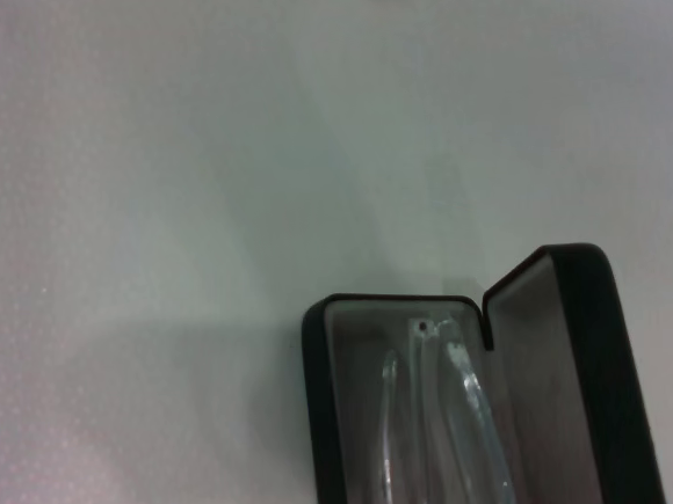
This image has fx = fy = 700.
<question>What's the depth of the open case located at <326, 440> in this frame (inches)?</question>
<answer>8</answer>
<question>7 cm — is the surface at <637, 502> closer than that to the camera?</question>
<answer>no</answer>
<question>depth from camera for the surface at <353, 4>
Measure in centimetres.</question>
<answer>28</answer>
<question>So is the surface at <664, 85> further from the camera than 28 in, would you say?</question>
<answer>no</answer>
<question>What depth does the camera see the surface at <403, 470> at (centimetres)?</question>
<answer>21</answer>
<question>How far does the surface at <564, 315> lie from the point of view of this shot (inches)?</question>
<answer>7</answer>
